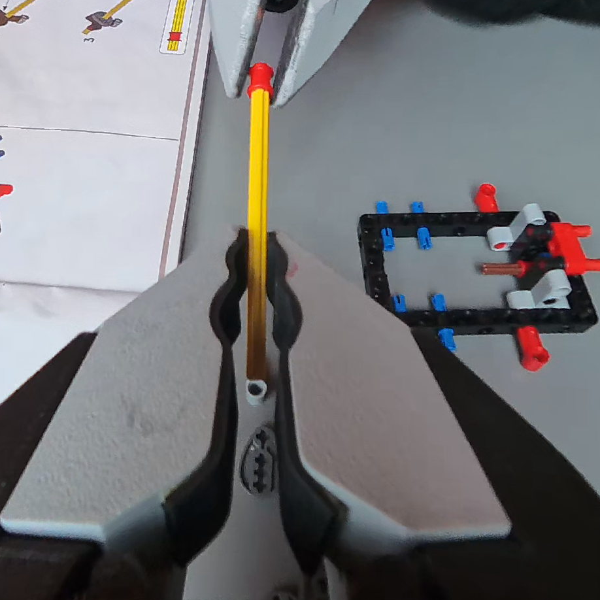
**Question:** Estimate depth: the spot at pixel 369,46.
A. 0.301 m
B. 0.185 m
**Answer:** A

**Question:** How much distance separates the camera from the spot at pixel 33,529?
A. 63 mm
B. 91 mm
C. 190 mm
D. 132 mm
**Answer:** A

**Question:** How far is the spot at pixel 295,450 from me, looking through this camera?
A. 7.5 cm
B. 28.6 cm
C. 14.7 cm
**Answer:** A

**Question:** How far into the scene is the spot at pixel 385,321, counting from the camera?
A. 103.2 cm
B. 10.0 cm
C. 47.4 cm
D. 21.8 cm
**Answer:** B

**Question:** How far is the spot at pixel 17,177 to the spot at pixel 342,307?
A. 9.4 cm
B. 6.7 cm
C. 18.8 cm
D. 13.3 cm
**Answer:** C

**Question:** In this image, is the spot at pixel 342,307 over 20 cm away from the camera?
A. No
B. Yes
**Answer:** A

